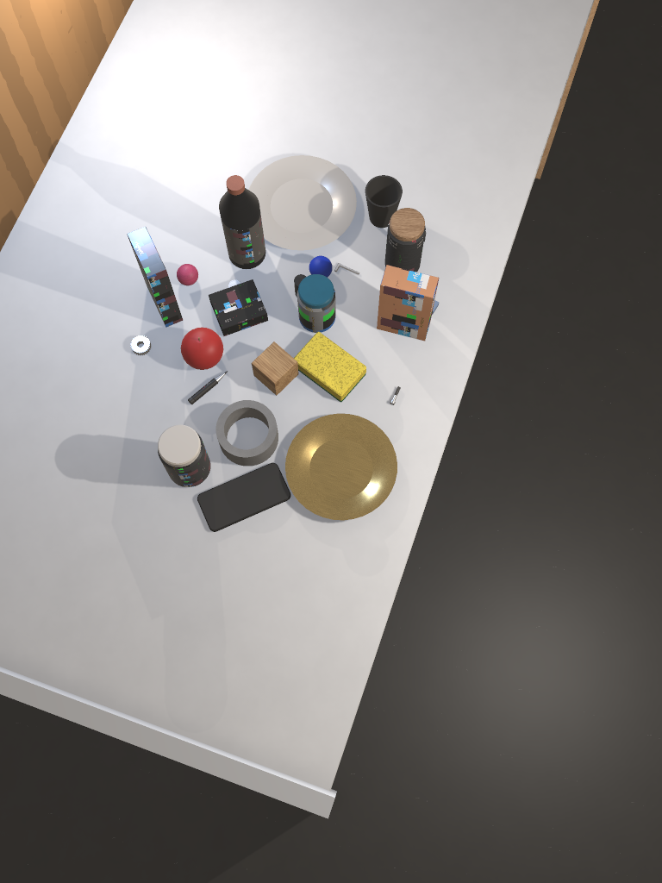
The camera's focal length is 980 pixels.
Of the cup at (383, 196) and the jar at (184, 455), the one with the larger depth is the cup.
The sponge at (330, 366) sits 1.7 metres from the camera.
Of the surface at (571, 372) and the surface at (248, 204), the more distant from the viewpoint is the surface at (571, 372).
